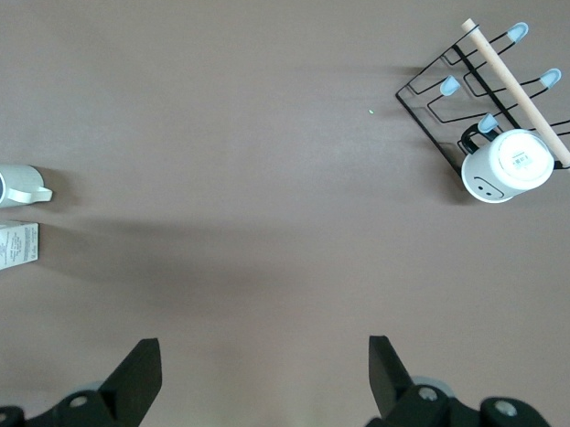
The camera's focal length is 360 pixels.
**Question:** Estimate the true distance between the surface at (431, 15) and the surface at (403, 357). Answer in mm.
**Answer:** 625mm.

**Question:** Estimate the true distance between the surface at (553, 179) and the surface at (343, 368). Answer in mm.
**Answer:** 520mm.

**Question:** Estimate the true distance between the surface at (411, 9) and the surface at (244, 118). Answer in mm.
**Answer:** 345mm.

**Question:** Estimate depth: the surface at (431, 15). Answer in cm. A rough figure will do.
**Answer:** 61cm.

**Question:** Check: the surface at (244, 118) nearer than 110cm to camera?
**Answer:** Yes.

